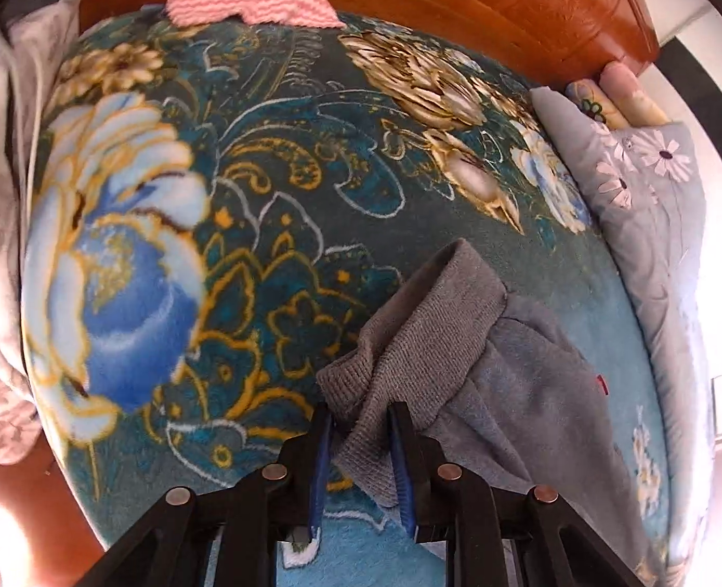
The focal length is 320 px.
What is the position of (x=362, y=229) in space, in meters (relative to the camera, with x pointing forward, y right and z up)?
(0.187, 0.001, 0.038)

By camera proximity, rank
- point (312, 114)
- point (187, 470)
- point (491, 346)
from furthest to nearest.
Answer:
point (312, 114), point (491, 346), point (187, 470)

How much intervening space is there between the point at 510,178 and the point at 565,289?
133 mm

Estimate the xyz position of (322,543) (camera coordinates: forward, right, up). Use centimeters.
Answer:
(11.3, -1.8, -11.5)

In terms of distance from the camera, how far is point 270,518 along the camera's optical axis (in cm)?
5.7

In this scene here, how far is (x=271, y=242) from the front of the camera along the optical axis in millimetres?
158

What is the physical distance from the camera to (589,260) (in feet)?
1.117

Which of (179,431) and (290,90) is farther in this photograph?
(290,90)

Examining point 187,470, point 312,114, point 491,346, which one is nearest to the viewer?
point 187,470

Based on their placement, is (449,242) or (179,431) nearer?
(179,431)

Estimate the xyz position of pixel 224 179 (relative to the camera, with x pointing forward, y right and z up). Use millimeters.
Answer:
(159, -76, 65)

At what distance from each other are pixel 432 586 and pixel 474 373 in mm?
133

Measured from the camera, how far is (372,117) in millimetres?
239

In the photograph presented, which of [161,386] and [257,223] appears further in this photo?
[257,223]

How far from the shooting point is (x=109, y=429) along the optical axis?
0.095 meters

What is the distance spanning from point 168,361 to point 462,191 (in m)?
0.246

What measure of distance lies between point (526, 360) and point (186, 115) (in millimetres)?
251

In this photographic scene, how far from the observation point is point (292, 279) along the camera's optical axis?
6.13 inches

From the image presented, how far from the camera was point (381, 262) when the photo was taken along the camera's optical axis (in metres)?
0.184

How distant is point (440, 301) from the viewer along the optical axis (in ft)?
0.430

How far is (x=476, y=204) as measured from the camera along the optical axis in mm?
254

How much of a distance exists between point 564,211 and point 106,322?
18.48 inches

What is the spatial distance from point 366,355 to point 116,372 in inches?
4.31
